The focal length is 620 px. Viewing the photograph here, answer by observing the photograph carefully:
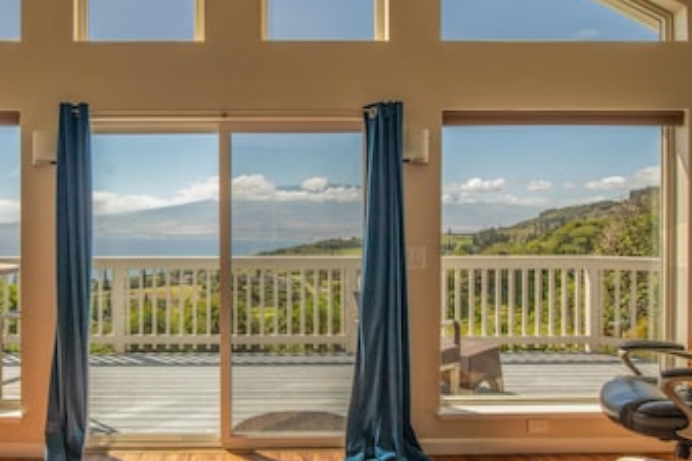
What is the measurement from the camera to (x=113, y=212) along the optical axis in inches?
139

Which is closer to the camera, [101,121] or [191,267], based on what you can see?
[101,121]

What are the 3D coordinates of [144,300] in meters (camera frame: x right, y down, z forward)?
(-1.36, 0.47, 3.99)

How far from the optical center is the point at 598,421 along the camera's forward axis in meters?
3.93

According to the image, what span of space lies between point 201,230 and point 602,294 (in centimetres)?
249

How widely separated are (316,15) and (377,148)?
879 millimetres

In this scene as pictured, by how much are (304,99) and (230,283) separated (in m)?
1.15

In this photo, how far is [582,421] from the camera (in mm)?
3916

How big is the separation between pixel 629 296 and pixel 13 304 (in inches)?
150

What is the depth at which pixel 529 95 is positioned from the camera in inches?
152

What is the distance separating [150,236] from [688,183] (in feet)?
10.4

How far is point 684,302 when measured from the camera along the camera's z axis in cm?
403

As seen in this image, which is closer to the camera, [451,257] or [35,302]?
[35,302]

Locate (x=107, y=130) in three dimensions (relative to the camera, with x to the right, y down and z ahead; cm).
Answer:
(-140, -59, 346)

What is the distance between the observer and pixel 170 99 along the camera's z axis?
11.3ft

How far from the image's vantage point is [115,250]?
359 cm

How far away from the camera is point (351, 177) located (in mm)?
3765

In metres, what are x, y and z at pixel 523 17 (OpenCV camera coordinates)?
(1.00, -1.25, 3.93)

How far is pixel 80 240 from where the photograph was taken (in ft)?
10.6

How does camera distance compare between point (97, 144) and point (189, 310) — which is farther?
point (189, 310)

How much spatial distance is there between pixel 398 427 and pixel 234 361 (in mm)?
990
